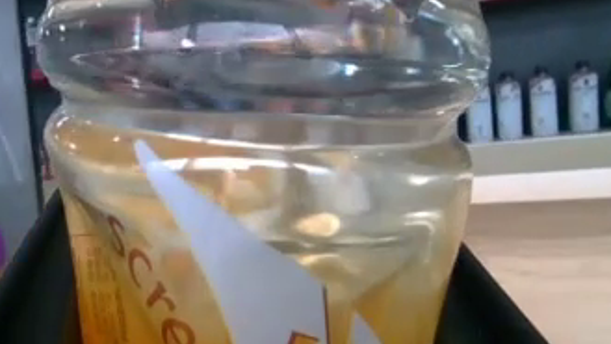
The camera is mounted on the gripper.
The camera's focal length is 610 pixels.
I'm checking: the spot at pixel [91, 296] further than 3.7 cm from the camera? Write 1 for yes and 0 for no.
1
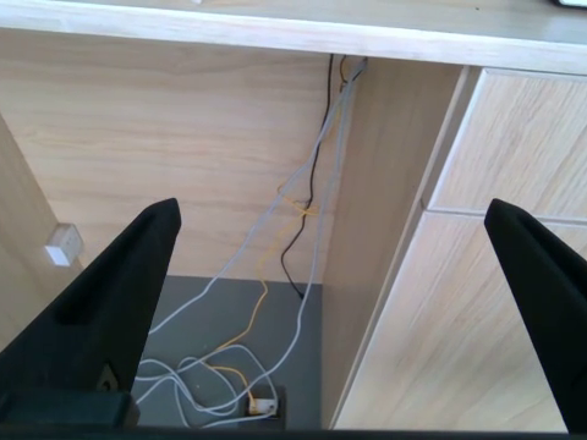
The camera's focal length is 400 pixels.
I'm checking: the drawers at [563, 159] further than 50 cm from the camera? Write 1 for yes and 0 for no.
0
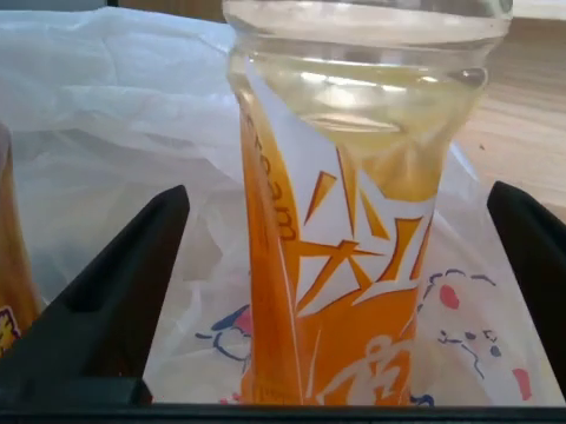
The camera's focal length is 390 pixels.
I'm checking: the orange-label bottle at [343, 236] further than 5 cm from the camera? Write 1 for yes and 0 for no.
1
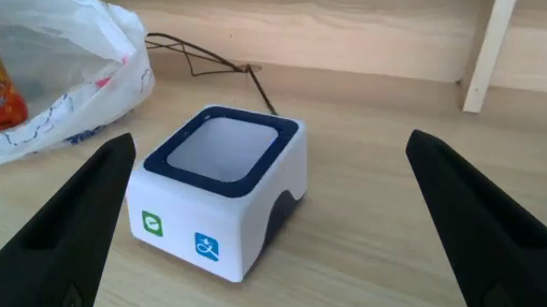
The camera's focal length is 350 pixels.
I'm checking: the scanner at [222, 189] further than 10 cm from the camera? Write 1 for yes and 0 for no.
1
